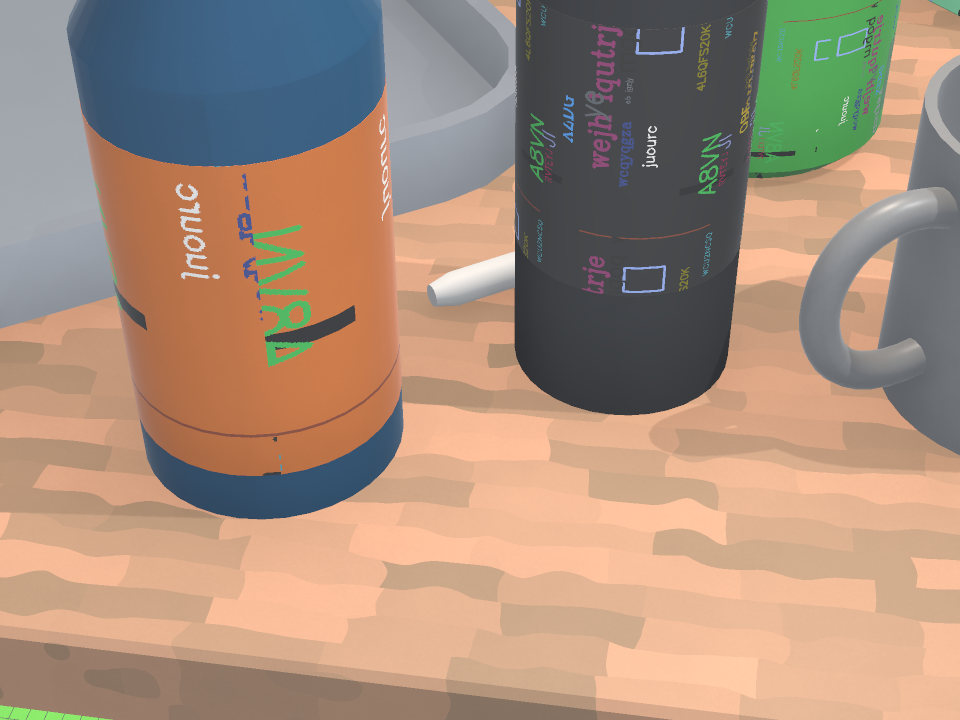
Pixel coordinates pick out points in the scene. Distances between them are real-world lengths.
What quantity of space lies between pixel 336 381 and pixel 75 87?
231 millimetres

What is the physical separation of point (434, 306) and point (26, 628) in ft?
0.496

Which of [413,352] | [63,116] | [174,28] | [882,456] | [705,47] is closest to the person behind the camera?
[174,28]

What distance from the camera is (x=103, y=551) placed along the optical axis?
0.403m

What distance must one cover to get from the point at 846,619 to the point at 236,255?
0.538 ft

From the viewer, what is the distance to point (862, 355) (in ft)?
1.363

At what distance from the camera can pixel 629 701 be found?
1.199ft

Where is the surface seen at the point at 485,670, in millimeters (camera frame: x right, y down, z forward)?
(1, 71, 373)

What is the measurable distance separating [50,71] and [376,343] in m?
0.242

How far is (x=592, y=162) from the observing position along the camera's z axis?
39.2cm

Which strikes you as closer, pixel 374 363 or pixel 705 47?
pixel 705 47

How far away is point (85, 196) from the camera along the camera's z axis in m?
0.518

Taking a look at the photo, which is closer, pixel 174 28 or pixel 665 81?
pixel 174 28

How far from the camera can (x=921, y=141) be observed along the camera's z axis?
1.328 ft

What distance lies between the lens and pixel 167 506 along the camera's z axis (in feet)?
1.360

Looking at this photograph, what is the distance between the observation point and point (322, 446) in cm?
40.0

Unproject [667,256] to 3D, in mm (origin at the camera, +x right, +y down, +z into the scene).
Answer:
(47, -26, 407)

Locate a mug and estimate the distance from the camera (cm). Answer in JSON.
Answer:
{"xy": [914, 284], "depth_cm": 41.7}
